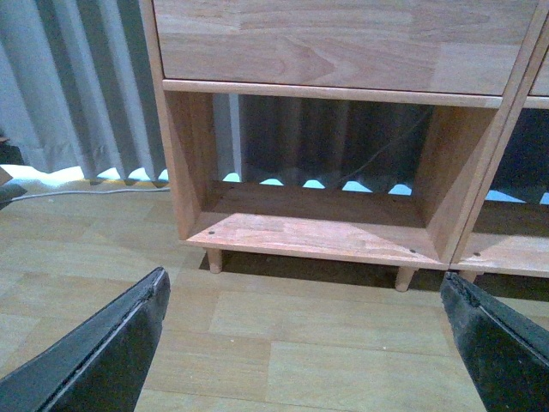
In terms of distance to the camera, which is greater: the spot at pixel (388, 66) or the pale plank floor seen at (87, 223)? Return JSON.
=> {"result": "pale plank floor seen at (87, 223)"}
In terms of distance to the camera, which is greater: the spot at pixel (442, 46) or the spot at pixel (62, 293)? Return JSON.
=> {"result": "spot at pixel (62, 293)"}
In terms of distance to the camera, which is greater: the spot at pixel (133, 399) or the spot at pixel (351, 80)? Return JSON.
=> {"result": "spot at pixel (351, 80)"}
Let me know whether the spot at pixel (190, 336) is farther from the camera than 0.97m. Return JSON.
=> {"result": false}
Where along the depth axis is the spot at pixel (364, 333), counting from the camera? (Unit: meters) Return JSON.
=> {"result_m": 0.735}
What is the distance between the spot at pixel (351, 80) and the pale plank floor seen at (87, 223), measured point to point? (Unit: meters) Return JSON.
=> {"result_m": 0.921}
I'm wondering how far the spot at pixel (190, 336) is from the spot at pixel (442, 46). (Unit: meters) Return JSON.
=> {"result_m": 0.697}
